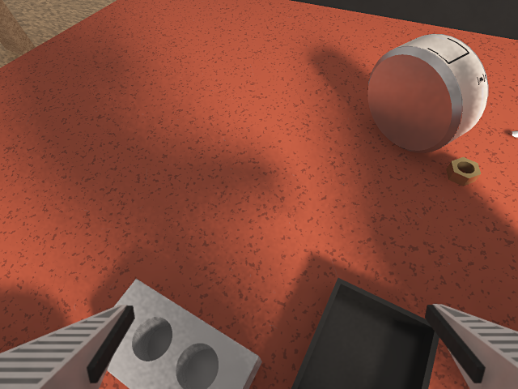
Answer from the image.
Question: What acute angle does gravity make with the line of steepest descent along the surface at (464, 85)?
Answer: approximately 46 degrees

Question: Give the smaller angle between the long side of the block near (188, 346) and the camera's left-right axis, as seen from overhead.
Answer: approximately 30 degrees

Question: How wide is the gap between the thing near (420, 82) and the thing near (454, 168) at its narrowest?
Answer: approximately 14 millimetres

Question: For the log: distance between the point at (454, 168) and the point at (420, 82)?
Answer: approximately 74 millimetres

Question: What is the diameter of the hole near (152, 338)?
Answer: approximately 23 millimetres

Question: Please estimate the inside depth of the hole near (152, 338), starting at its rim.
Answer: approximately 23 millimetres

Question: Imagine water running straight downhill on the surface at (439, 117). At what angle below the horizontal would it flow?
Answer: approximately 90 degrees

